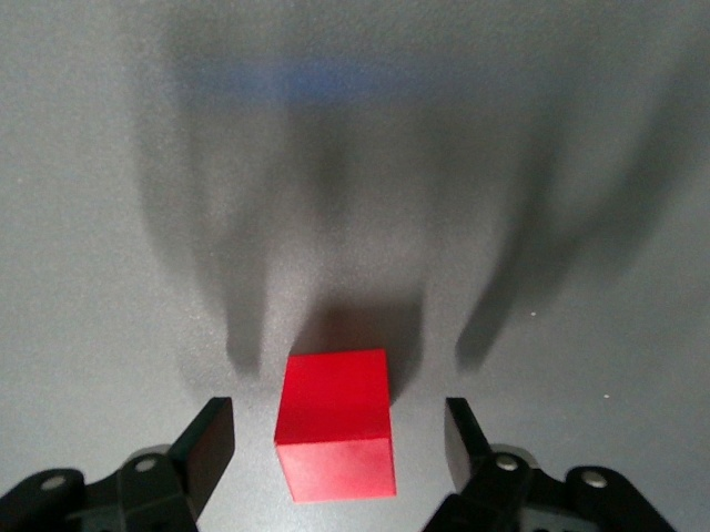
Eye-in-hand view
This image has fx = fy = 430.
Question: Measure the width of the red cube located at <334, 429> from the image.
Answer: 1.4 inches

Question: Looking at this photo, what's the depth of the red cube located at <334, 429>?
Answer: 5.0 inches

